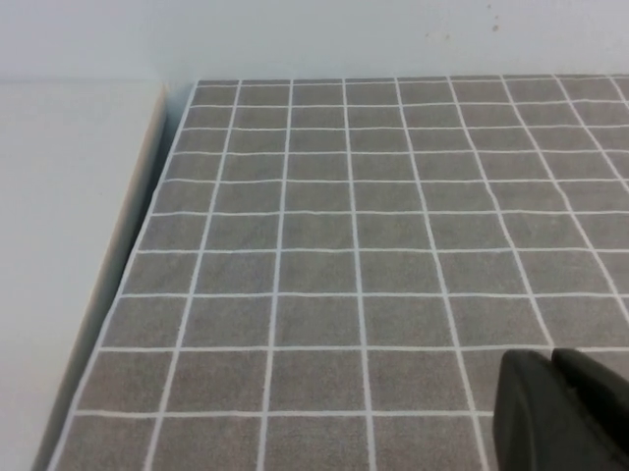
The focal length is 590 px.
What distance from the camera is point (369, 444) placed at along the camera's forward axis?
0.907 feet

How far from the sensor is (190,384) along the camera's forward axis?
302 millimetres

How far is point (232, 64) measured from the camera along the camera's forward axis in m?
0.572

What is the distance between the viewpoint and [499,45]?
0.568 metres

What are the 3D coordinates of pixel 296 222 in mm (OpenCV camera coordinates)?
(-10, -15, 406)

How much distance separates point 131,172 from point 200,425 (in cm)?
23.9

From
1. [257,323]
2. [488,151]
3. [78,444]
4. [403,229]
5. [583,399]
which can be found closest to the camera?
[583,399]

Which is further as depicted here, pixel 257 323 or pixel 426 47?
pixel 426 47

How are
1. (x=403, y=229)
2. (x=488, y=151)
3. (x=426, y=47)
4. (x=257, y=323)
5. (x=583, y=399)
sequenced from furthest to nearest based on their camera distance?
1. (x=426, y=47)
2. (x=488, y=151)
3. (x=403, y=229)
4. (x=257, y=323)
5. (x=583, y=399)

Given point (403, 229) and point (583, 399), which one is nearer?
point (583, 399)

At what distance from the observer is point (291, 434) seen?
281 millimetres

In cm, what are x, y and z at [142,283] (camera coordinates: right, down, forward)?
(-10.1, 2.4, 35.9)

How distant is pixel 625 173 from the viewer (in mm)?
455

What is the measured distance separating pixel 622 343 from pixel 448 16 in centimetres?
34.8

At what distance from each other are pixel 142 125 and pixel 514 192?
1.017ft

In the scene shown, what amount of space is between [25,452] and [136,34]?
1.323ft

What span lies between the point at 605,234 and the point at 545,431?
35.8 centimetres

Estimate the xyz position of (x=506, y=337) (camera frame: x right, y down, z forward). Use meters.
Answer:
(0.107, 0.051, 0.326)

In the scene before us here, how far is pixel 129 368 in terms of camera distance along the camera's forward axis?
0.310 metres

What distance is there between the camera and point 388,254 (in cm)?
37.9

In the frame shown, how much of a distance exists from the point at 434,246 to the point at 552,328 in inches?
3.48

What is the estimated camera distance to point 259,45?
0.561 m
